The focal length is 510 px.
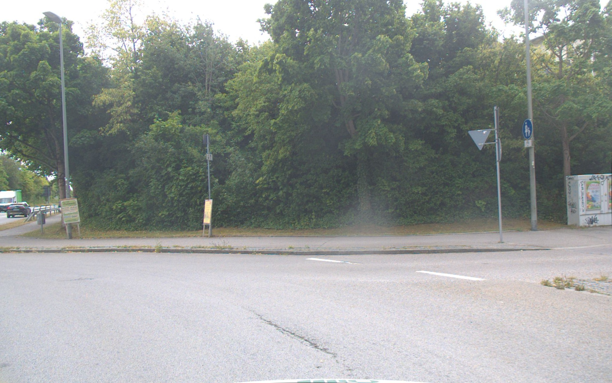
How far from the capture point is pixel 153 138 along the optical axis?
2200cm

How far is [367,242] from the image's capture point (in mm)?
13979

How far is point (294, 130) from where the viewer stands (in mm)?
18457

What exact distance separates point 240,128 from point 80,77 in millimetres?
8569

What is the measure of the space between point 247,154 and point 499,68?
999cm

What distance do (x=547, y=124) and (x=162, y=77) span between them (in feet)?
52.0

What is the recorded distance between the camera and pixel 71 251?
1625 centimetres

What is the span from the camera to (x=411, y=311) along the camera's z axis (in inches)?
249

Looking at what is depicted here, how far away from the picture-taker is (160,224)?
824 inches

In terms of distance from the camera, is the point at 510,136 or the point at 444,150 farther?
the point at 444,150

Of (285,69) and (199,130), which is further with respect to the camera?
(199,130)

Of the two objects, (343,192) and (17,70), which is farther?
(17,70)

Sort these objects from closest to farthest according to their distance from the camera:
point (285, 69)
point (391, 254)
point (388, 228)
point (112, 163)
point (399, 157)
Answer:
1. point (391, 254)
2. point (285, 69)
3. point (388, 228)
4. point (399, 157)
5. point (112, 163)

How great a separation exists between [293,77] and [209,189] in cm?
658

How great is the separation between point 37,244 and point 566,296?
17626 millimetres

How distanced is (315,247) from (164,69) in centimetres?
1281

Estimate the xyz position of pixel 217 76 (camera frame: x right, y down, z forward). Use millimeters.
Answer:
(-4211, -4809, 23131)

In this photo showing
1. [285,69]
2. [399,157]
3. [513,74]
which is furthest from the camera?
[513,74]

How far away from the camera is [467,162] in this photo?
60.1 ft

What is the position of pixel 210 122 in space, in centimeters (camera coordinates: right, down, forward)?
(-429, -268, 2201)

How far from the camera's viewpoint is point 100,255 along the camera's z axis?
14.4m

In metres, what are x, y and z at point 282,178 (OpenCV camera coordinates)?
(-1.01, -0.33, 18.16)

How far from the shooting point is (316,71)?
15405 mm
